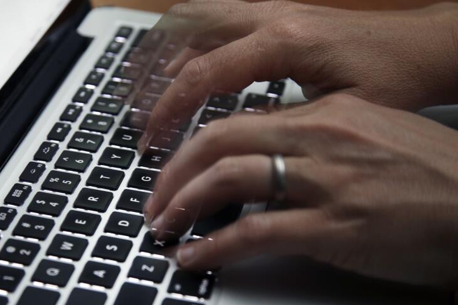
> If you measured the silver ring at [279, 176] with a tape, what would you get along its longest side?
2.0 cm
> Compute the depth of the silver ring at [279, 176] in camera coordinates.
36.4 cm
